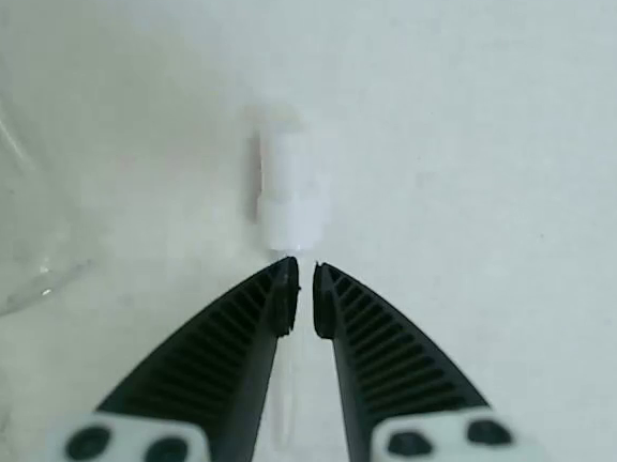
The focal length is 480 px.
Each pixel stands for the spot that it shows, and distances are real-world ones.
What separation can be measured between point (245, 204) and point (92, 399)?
104 millimetres

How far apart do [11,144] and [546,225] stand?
19.7 centimetres

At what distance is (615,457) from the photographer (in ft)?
0.694

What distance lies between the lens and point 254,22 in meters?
0.163

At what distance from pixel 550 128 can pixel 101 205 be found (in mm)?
166

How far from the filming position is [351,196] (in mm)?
179

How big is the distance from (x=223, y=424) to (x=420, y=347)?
0.141ft

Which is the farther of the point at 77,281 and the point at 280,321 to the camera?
the point at 77,281

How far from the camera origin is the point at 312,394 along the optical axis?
0.201 metres

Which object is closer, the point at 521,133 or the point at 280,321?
the point at 280,321

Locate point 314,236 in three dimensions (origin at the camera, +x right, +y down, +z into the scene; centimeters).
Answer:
(0.2, 0.2, 18.3)

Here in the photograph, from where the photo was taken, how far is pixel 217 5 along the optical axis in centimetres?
16.1

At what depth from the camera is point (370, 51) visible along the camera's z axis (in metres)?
0.166

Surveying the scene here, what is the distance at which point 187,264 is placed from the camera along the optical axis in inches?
7.33

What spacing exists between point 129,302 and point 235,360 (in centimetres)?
10.7

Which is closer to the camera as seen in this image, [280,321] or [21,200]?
[280,321]

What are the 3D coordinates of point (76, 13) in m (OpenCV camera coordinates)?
(-0.076, -0.072, 0.162)

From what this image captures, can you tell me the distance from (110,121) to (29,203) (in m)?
0.043

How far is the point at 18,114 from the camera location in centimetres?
17.0

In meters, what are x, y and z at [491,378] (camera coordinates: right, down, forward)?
(0.076, 0.061, 0.200)

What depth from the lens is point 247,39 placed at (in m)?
0.164
